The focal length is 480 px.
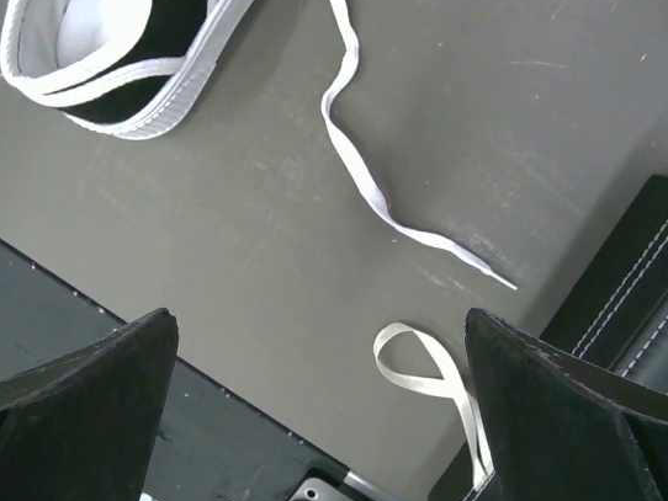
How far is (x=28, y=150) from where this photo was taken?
311mm

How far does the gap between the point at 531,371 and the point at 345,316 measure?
0.207 m

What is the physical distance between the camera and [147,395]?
0.403 feet

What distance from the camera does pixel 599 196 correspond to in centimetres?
26.3

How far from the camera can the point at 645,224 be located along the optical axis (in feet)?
0.776

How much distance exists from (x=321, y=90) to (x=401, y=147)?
0.055m

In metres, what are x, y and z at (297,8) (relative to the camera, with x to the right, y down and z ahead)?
(-0.020, -0.132, 0.262)

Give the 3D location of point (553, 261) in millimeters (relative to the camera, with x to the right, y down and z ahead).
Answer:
(126, 6, 276)

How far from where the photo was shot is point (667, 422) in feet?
0.225

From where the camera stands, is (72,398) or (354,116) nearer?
(72,398)

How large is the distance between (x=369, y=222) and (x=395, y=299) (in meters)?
0.051

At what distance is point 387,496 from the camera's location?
33.7cm

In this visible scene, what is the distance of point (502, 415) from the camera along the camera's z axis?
0.390ft

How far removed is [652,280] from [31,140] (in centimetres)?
36.0

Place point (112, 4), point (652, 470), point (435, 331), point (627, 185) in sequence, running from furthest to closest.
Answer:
point (435, 331) → point (627, 185) → point (112, 4) → point (652, 470)

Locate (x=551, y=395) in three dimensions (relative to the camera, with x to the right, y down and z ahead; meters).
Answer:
(0.042, 0.028, 0.093)

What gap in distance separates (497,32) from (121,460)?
0.828 feet

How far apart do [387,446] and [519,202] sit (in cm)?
18.2

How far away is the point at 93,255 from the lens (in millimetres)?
324

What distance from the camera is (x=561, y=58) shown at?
248mm

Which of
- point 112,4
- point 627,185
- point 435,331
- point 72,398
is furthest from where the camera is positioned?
point 435,331

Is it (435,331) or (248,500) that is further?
(248,500)

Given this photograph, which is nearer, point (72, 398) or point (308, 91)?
point (72, 398)
